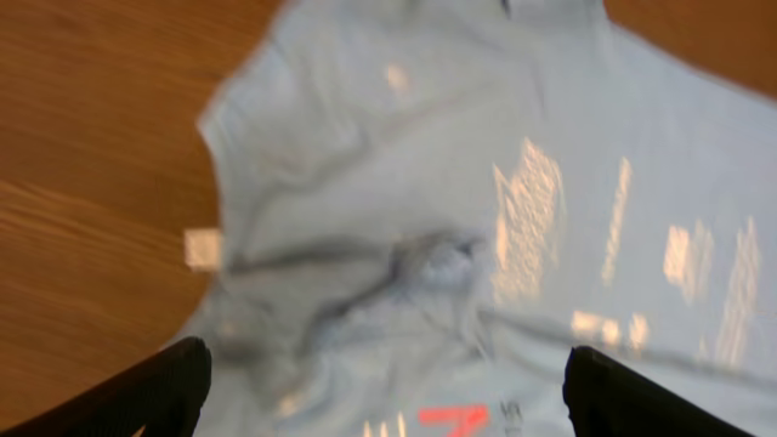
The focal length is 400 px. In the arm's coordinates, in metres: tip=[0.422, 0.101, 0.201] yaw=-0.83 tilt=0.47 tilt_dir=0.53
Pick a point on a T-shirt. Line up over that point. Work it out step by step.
T-shirt: pixel (498, 180)
Where the gripper would land: (360, 263)
Error right in the picture ~ 0.107 m
Error up in the picture ~ 0.066 m
Picture right, in the arm's axes = (cos(yaw), sin(yaw)) = (cos(-0.83), sin(-0.83)) = (0.675, -0.738)
Picture up, in the arm's axes = (-sin(yaw), cos(yaw)) = (0.738, 0.675)
Move = error right * picture right + error up * picture up = 0.107 * (0.675, -0.738) + 0.066 * (0.738, 0.675) = (0.121, -0.034) m
Goal = tip + move = (0.422, 0.101) + (0.121, -0.034) = (0.543, 0.067) m
Length of the move = sqrt(0.121**2 + (-0.034)**2) = 0.126 m
Lined up already (within 0.02 m)? 0.126 >= 0.02, so no
